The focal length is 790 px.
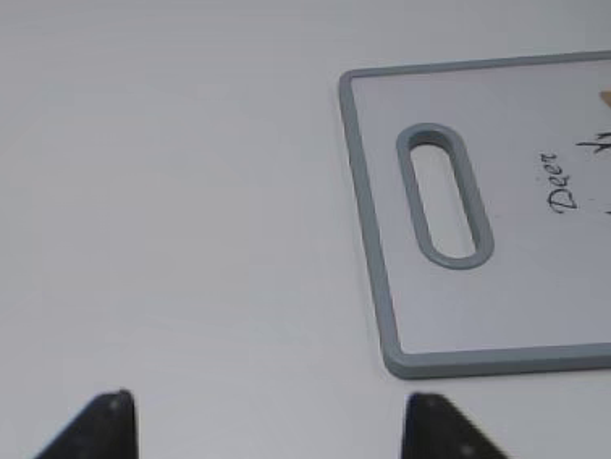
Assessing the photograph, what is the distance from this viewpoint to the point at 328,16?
22.58 inches

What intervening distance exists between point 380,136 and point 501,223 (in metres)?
0.09

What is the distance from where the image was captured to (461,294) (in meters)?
0.41

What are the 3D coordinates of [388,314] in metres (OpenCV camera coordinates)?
(0.042, 0.043, 0.402)

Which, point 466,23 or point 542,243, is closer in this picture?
point 542,243

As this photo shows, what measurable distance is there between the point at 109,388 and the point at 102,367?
1.3cm

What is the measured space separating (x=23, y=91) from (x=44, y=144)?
0.190 feet

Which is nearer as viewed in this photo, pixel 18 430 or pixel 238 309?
pixel 18 430

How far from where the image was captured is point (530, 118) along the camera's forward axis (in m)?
0.49

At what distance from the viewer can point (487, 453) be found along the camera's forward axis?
0.326 ft

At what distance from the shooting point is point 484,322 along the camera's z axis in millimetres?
398

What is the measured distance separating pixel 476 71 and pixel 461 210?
0.12 m

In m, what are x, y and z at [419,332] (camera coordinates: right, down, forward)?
(0.056, 0.051, 0.394)

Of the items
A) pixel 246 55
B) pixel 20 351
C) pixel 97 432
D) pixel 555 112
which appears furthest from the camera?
pixel 246 55

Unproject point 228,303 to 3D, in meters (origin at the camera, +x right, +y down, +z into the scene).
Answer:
(-0.040, 0.039, 0.413)

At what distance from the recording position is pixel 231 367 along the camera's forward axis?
1.274ft

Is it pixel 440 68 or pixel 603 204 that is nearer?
pixel 603 204

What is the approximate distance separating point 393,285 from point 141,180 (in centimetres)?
16.6

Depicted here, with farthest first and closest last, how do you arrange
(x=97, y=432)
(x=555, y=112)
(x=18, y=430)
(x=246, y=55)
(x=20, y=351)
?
(x=246, y=55) → (x=555, y=112) → (x=20, y=351) → (x=18, y=430) → (x=97, y=432)

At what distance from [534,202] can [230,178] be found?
0.567ft

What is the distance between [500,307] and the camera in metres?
0.40

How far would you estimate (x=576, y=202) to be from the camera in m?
0.45

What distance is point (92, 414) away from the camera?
105 millimetres
